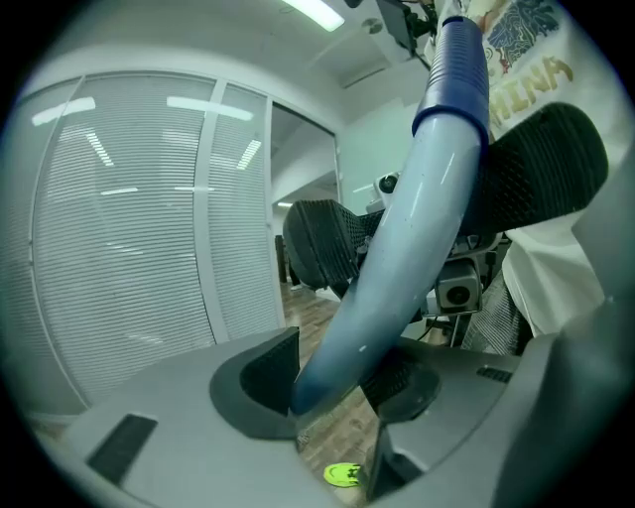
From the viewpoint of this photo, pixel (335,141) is 68.7 in away.
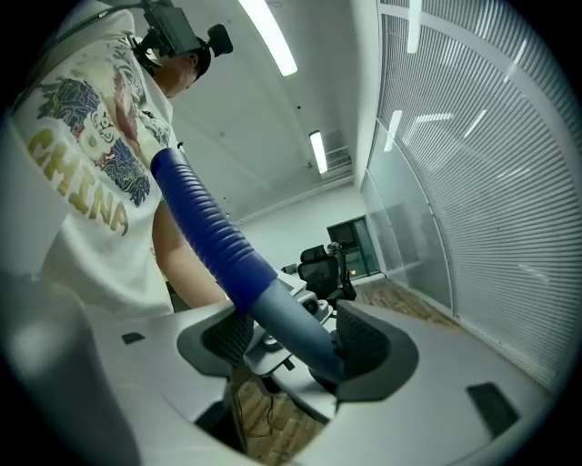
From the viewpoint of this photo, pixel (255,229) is 193.2 in away.
